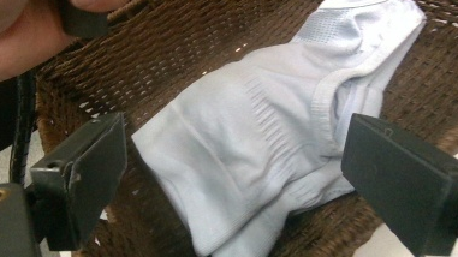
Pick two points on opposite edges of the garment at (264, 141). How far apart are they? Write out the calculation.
True size ≈ 28.2 cm
Opposite edges: (176, 209), (422, 22)
Size in the image = √((422 - 176)² + (209 - 22)²) = 309 px
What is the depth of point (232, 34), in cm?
35.1
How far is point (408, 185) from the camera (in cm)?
6.7
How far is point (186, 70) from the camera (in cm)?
34.1
